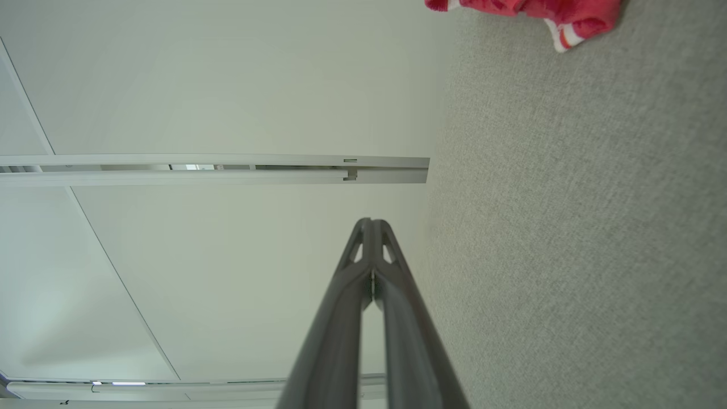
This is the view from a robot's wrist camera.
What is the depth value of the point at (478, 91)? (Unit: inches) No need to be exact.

~10 inches

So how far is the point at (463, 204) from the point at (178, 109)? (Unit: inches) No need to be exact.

~24 inches

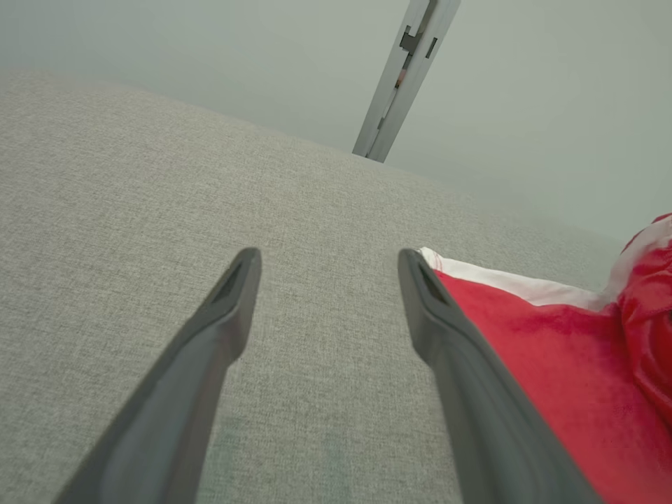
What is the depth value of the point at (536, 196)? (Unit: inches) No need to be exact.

~32 inches

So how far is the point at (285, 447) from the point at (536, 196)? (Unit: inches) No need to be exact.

~33 inches

